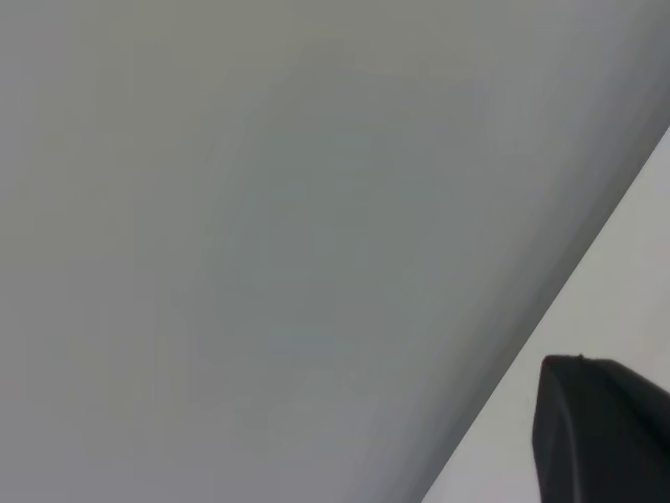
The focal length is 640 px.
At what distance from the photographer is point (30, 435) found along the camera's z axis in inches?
23.33

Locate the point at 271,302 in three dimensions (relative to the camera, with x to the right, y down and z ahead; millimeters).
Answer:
(-69, 42, 625)

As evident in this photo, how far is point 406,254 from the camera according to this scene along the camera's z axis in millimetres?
664

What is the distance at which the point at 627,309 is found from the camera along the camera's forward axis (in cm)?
58.3

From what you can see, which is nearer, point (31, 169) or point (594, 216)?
point (31, 169)

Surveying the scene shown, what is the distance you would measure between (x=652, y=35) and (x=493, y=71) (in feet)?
0.537

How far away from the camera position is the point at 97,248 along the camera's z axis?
0.539 m

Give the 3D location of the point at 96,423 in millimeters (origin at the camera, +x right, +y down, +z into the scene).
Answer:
(-232, 156, 612)

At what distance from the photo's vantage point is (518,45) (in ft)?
1.972

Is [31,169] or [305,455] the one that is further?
[305,455]

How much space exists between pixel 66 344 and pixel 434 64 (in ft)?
1.344

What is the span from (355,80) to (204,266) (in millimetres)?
213

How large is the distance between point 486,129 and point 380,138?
114mm

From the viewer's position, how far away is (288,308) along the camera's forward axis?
63.7cm

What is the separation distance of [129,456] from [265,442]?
0.143m

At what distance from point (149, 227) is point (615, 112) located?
0.469 metres

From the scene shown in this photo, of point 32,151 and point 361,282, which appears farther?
point 361,282

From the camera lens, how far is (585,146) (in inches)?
26.10

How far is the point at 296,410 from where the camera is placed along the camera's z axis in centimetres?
70.4

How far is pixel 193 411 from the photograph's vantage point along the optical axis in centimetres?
64.8

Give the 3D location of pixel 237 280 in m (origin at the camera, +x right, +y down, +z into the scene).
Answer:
(-0.098, 0.020, 0.599)
